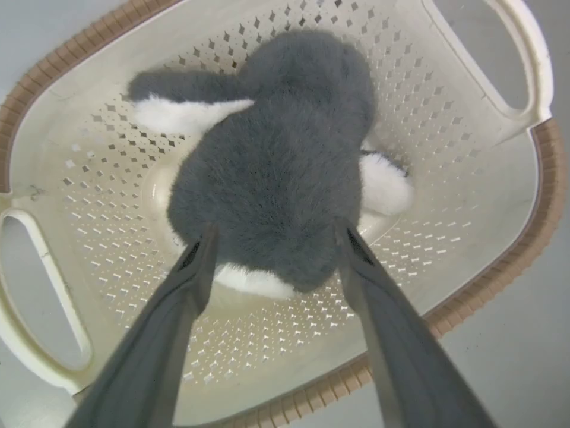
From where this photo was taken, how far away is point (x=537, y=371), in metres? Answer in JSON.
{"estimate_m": 0.297}
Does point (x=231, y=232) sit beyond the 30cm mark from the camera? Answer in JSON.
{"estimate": false}
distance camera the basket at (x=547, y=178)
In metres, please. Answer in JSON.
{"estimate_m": 0.163}
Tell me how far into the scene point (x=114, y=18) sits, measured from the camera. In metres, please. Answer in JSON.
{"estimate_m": 0.164}
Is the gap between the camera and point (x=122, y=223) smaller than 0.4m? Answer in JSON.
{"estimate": true}
